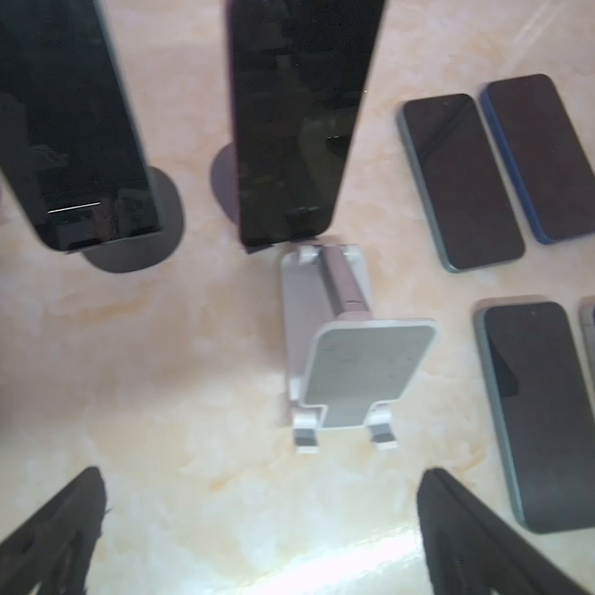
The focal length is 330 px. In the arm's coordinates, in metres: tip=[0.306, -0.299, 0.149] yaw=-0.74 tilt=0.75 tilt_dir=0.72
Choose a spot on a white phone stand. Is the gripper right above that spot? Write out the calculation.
White phone stand: pixel (354, 358)
Going straight down, the gripper lands at: (238, 437)
Gap right in the picture ≈ 0.058 m
Gap up in the picture ≈ 0.042 m
Picture right, in the arm's axes = (cos(yaw), sin(yaw)) = (cos(-0.74), sin(-0.74)) = (0.738, -0.674)
Picture up, in the arm's axes = (-sin(yaw), cos(yaw)) = (0.674, 0.738)
Move = gap right × picture right + gap up × picture up = 0.058 × (0.738, -0.674) + 0.042 × (0.674, 0.738) = (0.071, -0.008) m
Goal = tip + move = (0.306, -0.299) + (0.071, -0.008) = (0.377, -0.307) m
Distance to move = √(0.071² + (-0.008)²) = 0.071 m
Lined up (within 0.02 m)? 0.071 ≥ 0.02, so no
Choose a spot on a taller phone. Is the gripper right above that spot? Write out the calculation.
Taller phone: pixel (549, 445)
Going straight down, the gripper lands at: (238, 437)
Gap right in the picture ≈ 0.221 m
Gap up in the picture ≈ -0.008 m
Picture right, in the arm's axes = (cos(yaw), sin(yaw)) = (cos(-0.74), sin(-0.74)) = (0.738, -0.674)
Picture up, in the arm's axes = (-sin(yaw), cos(yaw)) = (0.674, 0.738)
Move = gap right × picture right + gap up × picture up = 0.221 × (0.738, -0.674) + (-0.008) × (0.674, 0.738) = (0.158, -0.155) m
Goal = tip + move = (0.306, -0.299) + (0.158, -0.155) = (0.464, -0.454) m
Distance to move = √(0.158² + (-0.155)²) = 0.221 m
Lined up (within 0.02 m)? 0.221 ≥ 0.02, so no
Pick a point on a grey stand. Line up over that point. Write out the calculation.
Grey stand: pixel (130, 255)
Going straight down, the gripper lands at: (238, 437)
Gap right in the picture ≈ -0.082 m
Gap up in the picture ≈ 0.120 m
Picture right, in the arm's axes = (cos(yaw), sin(yaw)) = (cos(-0.74), sin(-0.74)) = (0.738, -0.674)
Picture up, in the arm's axes = (-sin(yaw), cos(yaw)) = (0.674, 0.738)
Move = gap right × picture right + gap up × picture up = -0.082 × (0.738, -0.674) + 0.120 × (0.674, 0.738) = (0.020, 0.144) m
Goal = tip + move = (0.306, -0.299) + (0.020, 0.144) = (0.326, -0.155) m
Distance to move = √(0.020² + 0.144²) = 0.145 m
Lined up before the move (within 0.02 m)? 0.145 ≥ 0.02, so no
